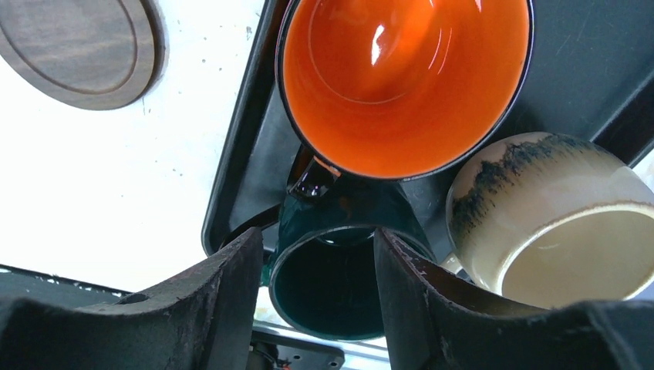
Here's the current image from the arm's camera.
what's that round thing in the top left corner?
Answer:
it looks like a brown round coaster.
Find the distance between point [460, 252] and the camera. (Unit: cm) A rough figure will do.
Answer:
19 cm
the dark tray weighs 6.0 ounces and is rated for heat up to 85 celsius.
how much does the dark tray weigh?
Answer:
6.0 ounces
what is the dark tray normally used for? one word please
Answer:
carrying
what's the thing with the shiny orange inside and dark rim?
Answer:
a mug
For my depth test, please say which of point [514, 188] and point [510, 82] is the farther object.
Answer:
point [514, 188]
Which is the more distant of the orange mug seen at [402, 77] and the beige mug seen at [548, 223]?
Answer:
the orange mug
